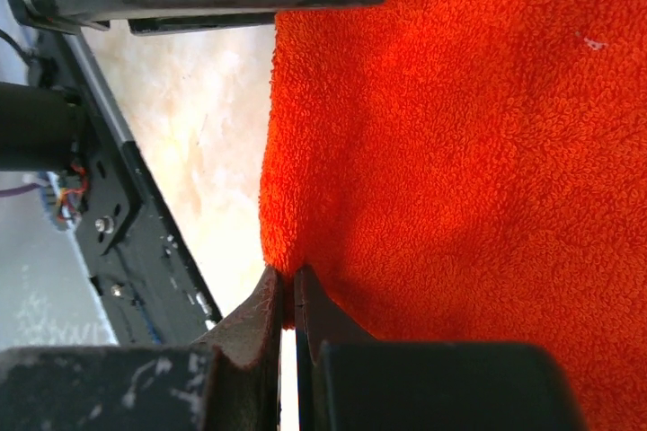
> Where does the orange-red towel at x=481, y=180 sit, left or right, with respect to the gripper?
Right, no doubt.
